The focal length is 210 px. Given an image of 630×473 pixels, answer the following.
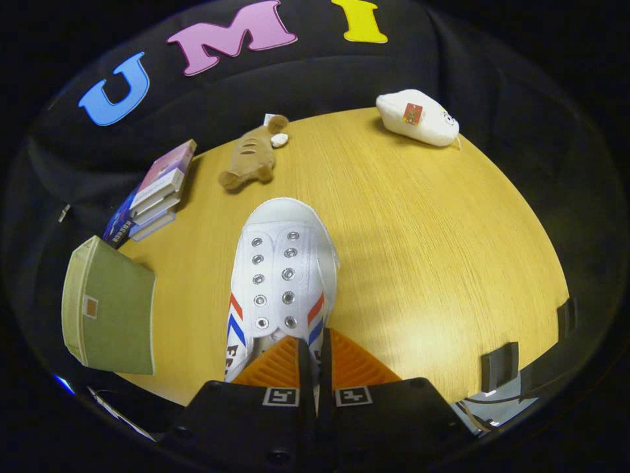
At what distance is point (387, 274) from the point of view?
0.253m

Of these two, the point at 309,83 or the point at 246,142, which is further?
the point at 309,83

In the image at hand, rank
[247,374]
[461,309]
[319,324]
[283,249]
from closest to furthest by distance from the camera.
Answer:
[247,374]
[319,324]
[283,249]
[461,309]

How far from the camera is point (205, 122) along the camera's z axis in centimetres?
55.7

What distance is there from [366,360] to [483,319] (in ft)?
0.648

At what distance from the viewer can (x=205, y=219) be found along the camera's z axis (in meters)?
0.416

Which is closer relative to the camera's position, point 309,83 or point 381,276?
point 381,276

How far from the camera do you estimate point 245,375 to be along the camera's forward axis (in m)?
0.080

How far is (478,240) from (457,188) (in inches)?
4.77

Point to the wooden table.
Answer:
(449,249)

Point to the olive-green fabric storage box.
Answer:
[111,309]

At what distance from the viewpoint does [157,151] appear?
23.17 inches

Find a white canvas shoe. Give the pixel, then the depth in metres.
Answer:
(285, 263), 0.153 metres

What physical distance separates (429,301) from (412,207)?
165 mm

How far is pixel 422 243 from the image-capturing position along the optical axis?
0.266 meters

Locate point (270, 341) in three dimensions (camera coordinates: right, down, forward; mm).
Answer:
(-30, 80, 125)

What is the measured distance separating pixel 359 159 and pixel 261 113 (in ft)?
1.396

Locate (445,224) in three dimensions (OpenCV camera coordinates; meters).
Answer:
(0.191, -0.022, 0.273)

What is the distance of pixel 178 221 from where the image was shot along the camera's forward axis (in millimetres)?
444

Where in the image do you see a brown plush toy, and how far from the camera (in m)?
(251,157), 0.400 m

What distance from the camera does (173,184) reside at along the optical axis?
0.384 metres
